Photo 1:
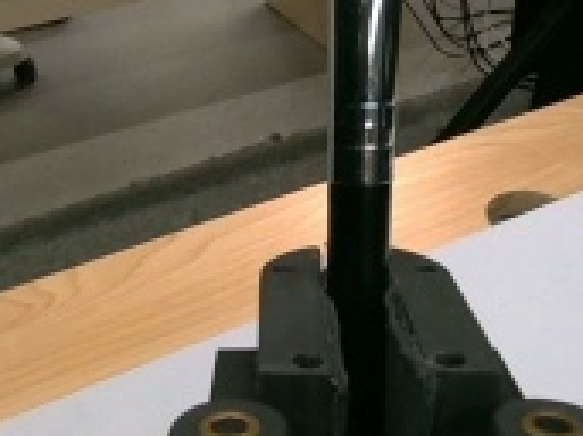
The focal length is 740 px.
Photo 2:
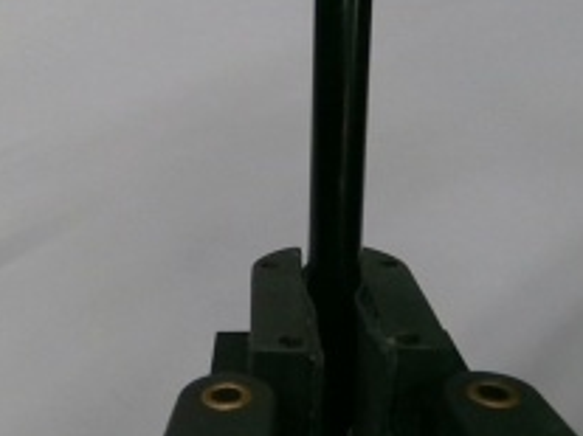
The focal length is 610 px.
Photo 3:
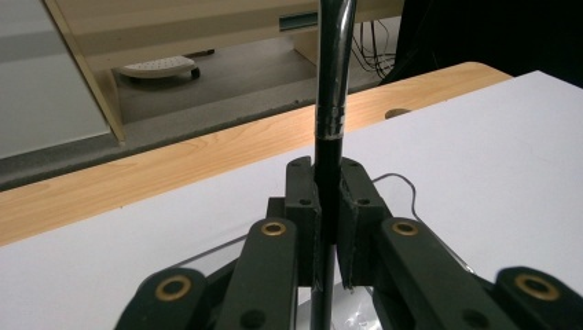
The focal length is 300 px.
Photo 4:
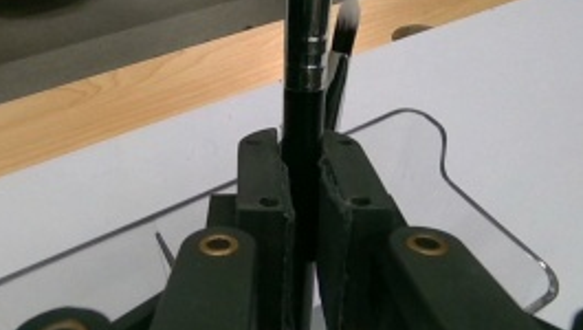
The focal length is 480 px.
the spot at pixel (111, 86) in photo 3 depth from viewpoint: 1.46m
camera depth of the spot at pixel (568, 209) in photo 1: 0.38m
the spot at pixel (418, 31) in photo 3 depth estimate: 1.25m
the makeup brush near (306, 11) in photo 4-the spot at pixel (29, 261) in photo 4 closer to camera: The makeup brush near (306, 11) in photo 4
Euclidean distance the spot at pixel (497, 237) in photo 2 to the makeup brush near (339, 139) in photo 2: 0.18m
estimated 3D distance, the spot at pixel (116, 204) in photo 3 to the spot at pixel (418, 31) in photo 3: 1.33m
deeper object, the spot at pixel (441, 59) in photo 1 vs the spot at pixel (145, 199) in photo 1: The spot at pixel (441, 59) in photo 1
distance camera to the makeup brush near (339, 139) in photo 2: 0.07m
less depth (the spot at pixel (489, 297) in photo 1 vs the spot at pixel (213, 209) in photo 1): The spot at pixel (489, 297) in photo 1
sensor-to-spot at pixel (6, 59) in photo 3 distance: 0.94m
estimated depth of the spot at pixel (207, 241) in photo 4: 0.07m
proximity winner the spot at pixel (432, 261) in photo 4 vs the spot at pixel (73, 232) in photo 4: The spot at pixel (432, 261) in photo 4
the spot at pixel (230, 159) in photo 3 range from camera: 0.34m
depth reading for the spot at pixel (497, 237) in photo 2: 0.24m
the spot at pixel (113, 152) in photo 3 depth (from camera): 1.27m
